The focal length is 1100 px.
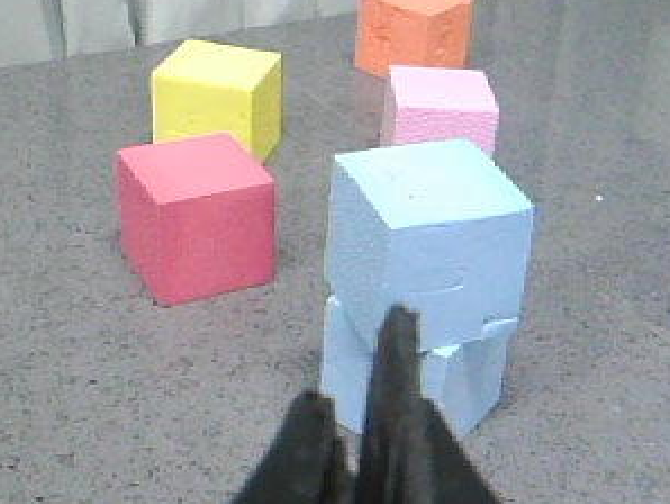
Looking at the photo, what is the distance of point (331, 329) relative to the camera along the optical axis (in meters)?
0.46

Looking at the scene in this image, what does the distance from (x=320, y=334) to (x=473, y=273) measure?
0.14 metres

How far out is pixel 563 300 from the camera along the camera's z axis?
572 mm

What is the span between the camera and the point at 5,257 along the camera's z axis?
578 millimetres

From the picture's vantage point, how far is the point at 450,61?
81.1cm

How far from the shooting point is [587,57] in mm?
874

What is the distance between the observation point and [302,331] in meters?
0.54

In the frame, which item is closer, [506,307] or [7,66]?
[506,307]

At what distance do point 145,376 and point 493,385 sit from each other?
156 mm

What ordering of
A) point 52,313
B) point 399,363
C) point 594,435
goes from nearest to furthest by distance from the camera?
point 399,363 < point 594,435 < point 52,313

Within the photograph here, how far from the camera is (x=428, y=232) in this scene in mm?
397

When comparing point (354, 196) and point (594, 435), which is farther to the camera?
point (594, 435)

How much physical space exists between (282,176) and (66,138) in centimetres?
14.0

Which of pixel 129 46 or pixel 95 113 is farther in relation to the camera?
pixel 129 46

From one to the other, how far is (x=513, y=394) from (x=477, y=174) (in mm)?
124

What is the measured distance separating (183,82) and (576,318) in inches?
10.33

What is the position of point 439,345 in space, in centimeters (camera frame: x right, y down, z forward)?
(4.1, 3.6, 42.8)

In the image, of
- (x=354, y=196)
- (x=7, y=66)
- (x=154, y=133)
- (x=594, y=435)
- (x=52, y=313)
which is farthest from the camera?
(x=7, y=66)

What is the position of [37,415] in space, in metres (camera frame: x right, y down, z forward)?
(-0.126, 0.069, 0.474)

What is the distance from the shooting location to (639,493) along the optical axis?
0.45 m

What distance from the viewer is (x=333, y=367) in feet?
1.54

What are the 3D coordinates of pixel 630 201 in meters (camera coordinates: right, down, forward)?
(0.182, -0.031, 0.671)

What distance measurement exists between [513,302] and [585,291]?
0.16m
